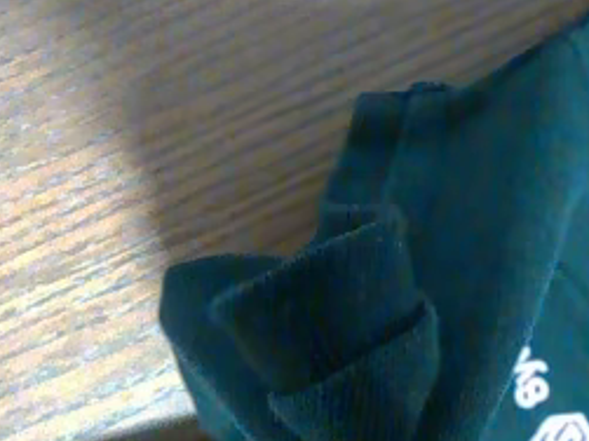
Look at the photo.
| distance from camera to the spot at 221,125 | 26.8cm |
| the spot at 41,109 distance from viewpoint | 26.5cm |
| depth reading for the spot at 301,120 | 27.0cm |
